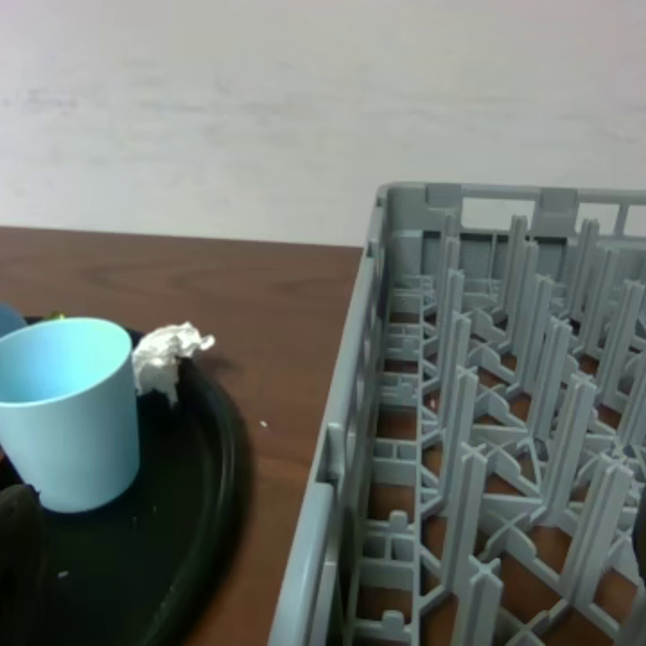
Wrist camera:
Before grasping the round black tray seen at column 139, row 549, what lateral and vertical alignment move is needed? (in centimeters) 10.2 to the left, 15.5 down
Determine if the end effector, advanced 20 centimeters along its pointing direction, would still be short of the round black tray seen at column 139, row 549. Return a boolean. False
